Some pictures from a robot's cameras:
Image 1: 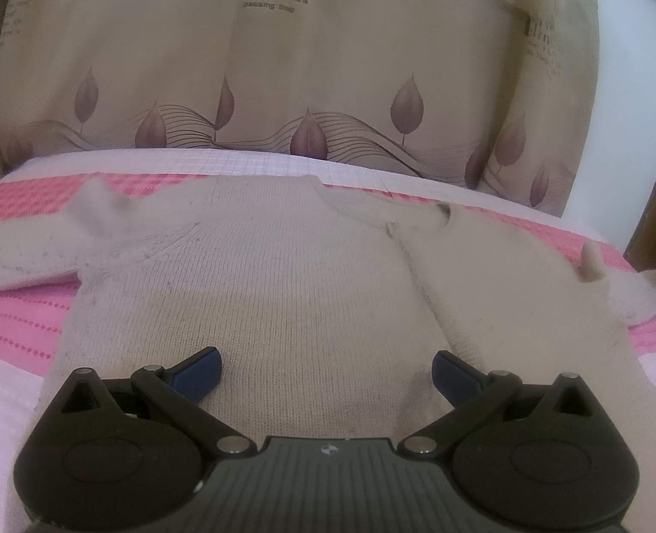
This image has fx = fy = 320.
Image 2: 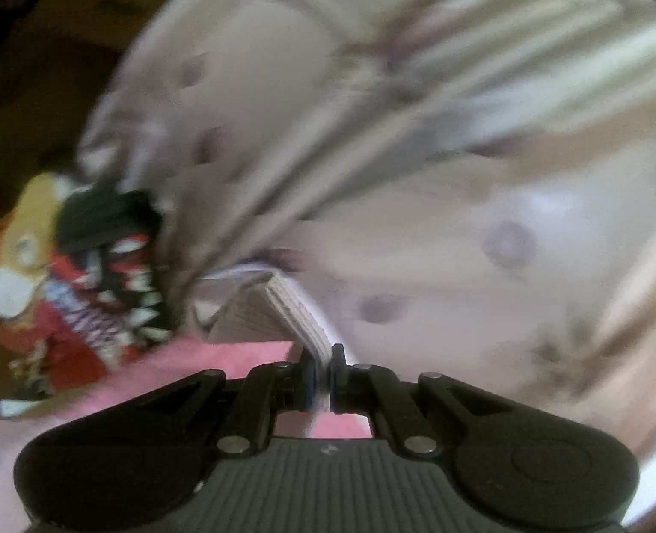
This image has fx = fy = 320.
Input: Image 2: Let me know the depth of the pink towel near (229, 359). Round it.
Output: Roughly 29cm.
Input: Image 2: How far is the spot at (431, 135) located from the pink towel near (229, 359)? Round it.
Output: It's about 34cm.
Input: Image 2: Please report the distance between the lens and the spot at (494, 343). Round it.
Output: It's roughly 47cm from the lens.
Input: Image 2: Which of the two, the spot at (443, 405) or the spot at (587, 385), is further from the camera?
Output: The spot at (587, 385), I'd say.
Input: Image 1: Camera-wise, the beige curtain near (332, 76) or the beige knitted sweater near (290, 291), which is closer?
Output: The beige knitted sweater, by the look of it.
